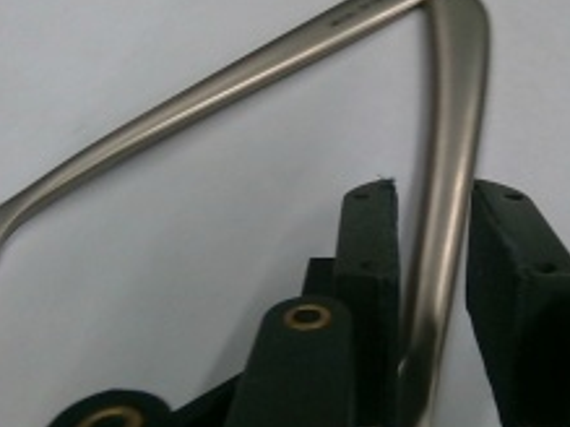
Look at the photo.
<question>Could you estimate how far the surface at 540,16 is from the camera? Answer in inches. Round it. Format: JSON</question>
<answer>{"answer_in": 6}</answer>
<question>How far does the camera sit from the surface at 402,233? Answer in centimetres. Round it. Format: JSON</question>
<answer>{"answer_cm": 12}</answer>
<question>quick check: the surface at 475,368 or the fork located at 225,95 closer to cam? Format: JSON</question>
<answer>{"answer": "surface at 475,368"}</answer>
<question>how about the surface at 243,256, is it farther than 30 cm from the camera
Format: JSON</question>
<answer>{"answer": false}</answer>
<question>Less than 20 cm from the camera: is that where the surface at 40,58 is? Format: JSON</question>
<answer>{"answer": true}</answer>
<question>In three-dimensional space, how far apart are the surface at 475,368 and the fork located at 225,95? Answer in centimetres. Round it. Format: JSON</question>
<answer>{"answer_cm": 9}</answer>
